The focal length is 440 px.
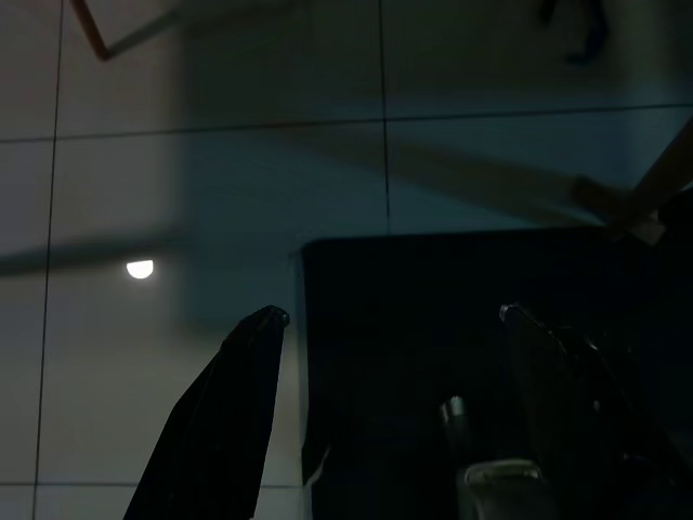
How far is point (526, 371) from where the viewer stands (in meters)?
0.096

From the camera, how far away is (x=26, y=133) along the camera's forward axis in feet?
2.509

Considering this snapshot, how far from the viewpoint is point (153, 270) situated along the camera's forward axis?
0.705 meters

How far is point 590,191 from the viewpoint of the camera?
70.6cm

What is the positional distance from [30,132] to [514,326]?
922mm

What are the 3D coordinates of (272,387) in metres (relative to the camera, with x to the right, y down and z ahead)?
(-0.018, 0.029, 0.101)

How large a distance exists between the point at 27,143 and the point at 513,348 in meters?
0.919

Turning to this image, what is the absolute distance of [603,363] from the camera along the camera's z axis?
0.079 meters

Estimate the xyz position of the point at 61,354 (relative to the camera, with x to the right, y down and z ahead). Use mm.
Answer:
(-444, 146, 670)

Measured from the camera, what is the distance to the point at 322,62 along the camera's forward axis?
0.798 meters

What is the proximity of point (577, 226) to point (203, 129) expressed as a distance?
2.152ft

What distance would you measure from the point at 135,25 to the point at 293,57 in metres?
0.299

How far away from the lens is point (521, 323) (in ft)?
0.330

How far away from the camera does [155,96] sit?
0.792 m

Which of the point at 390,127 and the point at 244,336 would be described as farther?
the point at 390,127

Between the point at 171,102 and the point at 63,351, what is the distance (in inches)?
18.04

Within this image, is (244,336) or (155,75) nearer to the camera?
(244,336)

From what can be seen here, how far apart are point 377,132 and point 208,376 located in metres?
0.715

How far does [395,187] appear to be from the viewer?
717 millimetres

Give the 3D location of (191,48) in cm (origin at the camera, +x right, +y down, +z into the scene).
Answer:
(-29.7, -39.4, 81.6)

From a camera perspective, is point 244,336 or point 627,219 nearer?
point 244,336
